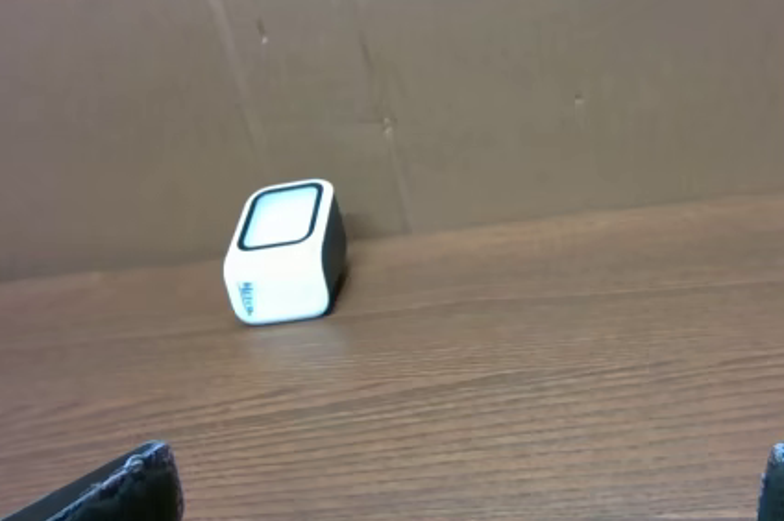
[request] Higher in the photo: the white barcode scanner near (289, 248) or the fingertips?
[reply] the white barcode scanner near (289, 248)
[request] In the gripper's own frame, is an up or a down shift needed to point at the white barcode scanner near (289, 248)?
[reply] down
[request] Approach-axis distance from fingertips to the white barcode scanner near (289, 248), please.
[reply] 398 mm
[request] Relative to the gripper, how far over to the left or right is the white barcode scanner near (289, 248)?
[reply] 154 mm left
